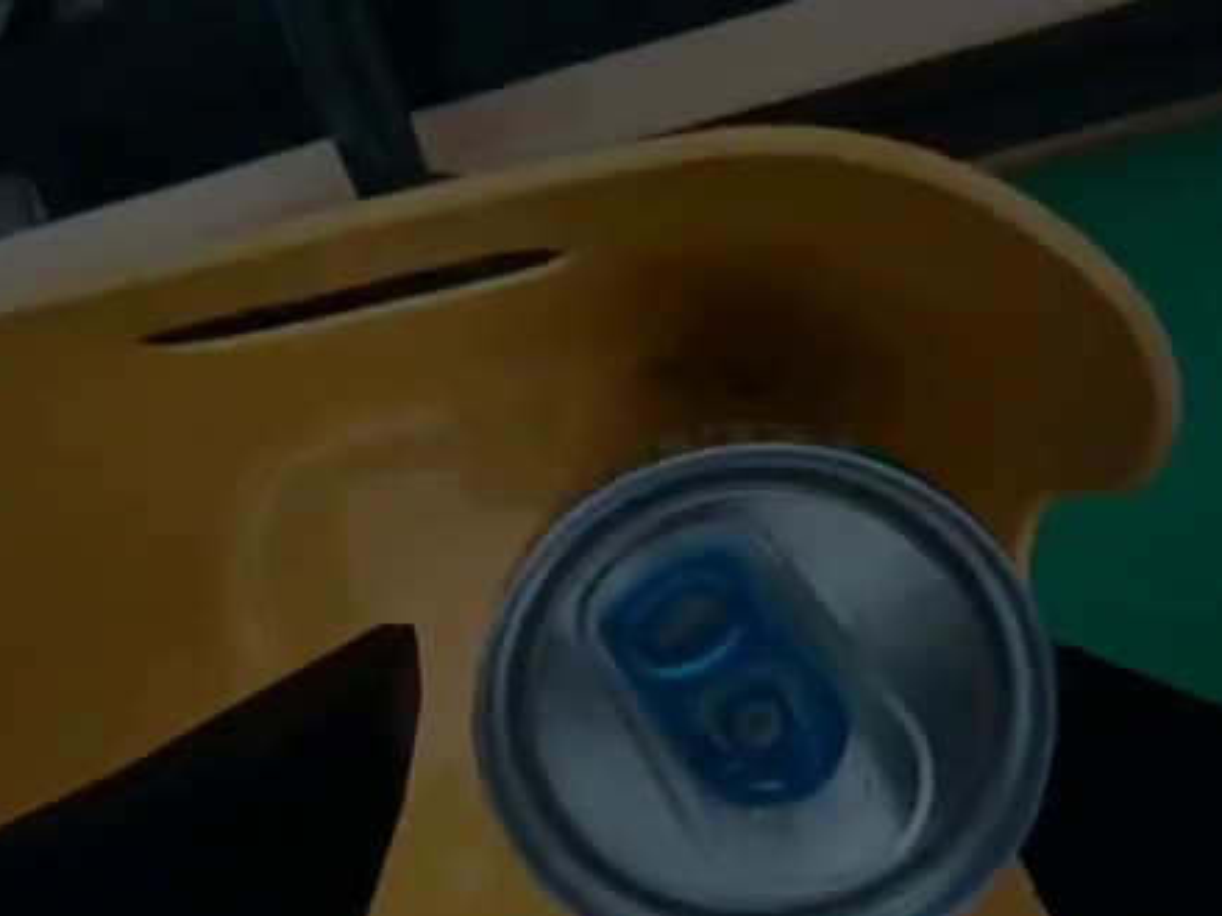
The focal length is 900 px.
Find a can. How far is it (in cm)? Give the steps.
Location: (769, 686)
Edge pixels: (477, 709), (1053, 709)
Size in pixels = 1053 − 477 = 576 px
True size ≈ 5.0 cm
Depth = focal length × true size ÷ size in pixels = 900 × 5.0 ÷ 576 = 7.8 cm
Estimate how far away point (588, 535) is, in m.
0.077
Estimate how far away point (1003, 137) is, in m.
0.192
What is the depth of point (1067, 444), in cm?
11.1
